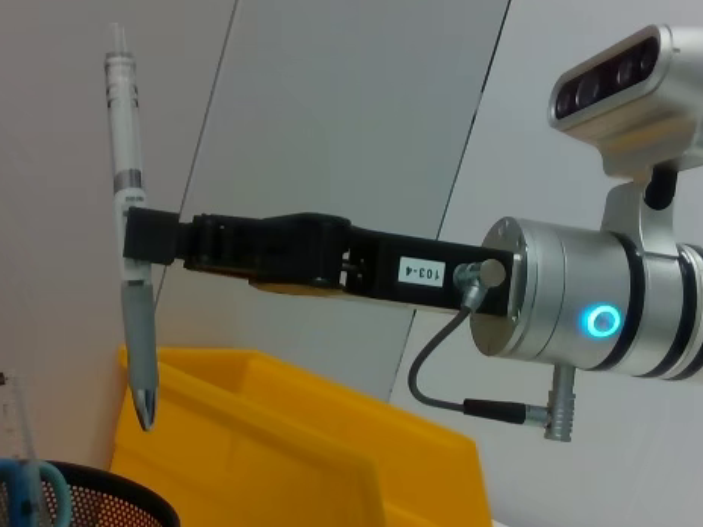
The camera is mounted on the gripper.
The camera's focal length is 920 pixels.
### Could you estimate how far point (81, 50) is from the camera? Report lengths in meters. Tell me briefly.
Point (81, 50) sits 0.471 m from the camera.

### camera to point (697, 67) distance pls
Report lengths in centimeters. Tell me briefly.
Point (697, 67) is at a depth of 36.7 cm.

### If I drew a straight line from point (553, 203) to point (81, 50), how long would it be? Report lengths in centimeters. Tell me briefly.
From point (553, 203) to point (81, 50) it is 52.7 cm.

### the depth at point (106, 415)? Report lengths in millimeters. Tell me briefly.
The camera sees point (106, 415) at a depth of 555 mm.

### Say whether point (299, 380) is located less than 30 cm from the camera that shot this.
nope

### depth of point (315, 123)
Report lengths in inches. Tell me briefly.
Point (315, 123) is at a depth of 26.6 in.

